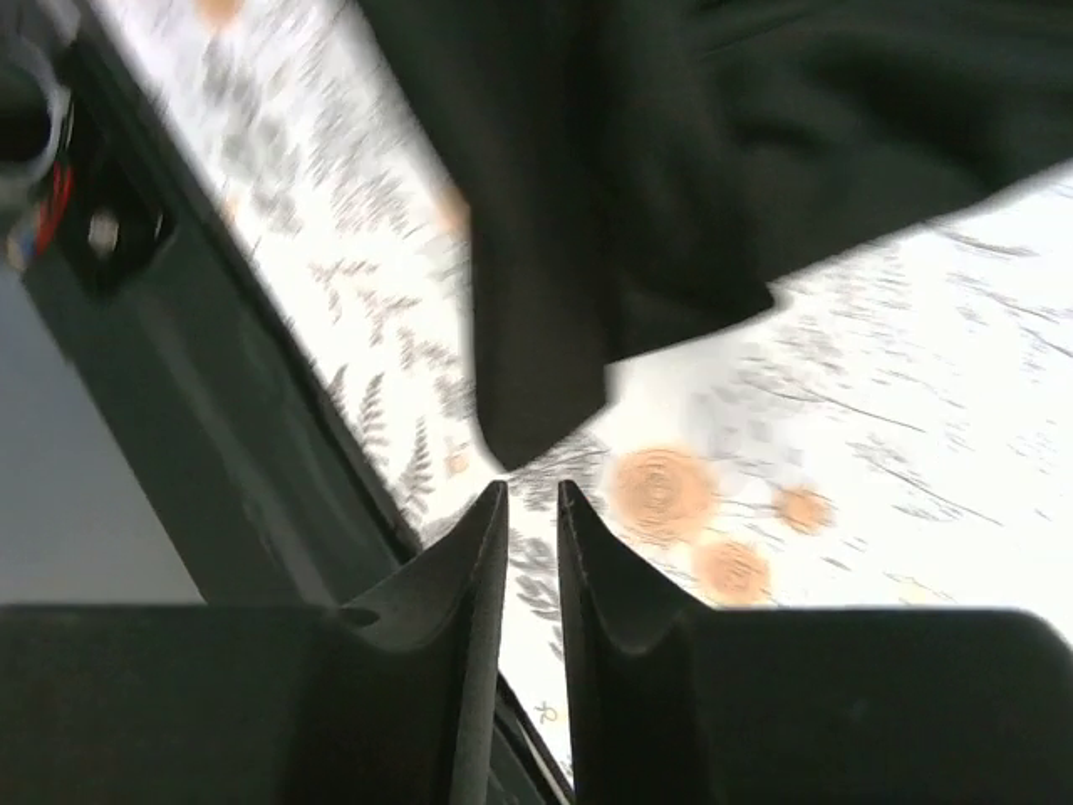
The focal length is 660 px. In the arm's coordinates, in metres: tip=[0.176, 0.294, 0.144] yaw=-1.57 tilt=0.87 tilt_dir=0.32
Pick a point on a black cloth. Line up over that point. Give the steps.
Black cloth: pixel (654, 158)
Going straight down, the gripper lands at: (642, 438)
Error right in the picture: about 0.007 m
Error up in the picture: about 0.105 m
Picture right, in the arm's axes = (cos(yaw), sin(yaw)) = (cos(-1.57), sin(-1.57)) = (0.001, -1.000)
Picture up, in the arm's axes = (-sin(yaw), cos(yaw)) = (1.000, 0.001)
Move = error right * picture right + error up * picture up = 0.007 * (0.001, -1.000) + 0.105 * (1.000, 0.001) = (0.105, -0.007) m
Target = tip + move = (0.176, 0.294) + (0.105, -0.007) = (0.281, 0.287) m
Distance to move = sqrt(0.105^2 + (-0.007)^2) = 0.105 m
Lined up already (within 0.02 m)? 0.105 >= 0.02, so no
